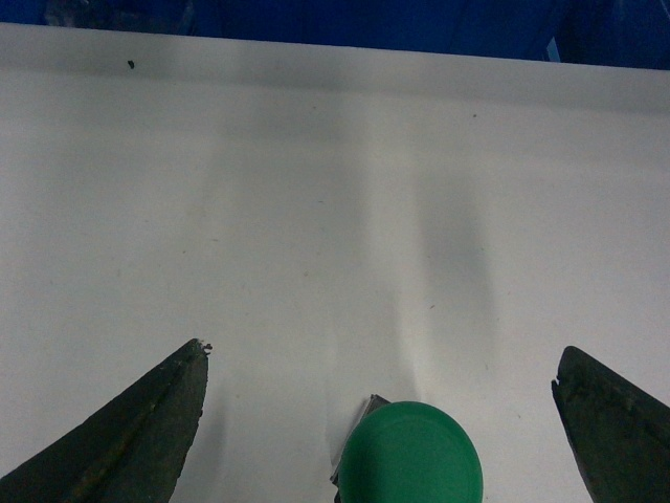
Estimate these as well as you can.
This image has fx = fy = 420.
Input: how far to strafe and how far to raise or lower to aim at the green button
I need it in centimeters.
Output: right 0.8, down 2.2
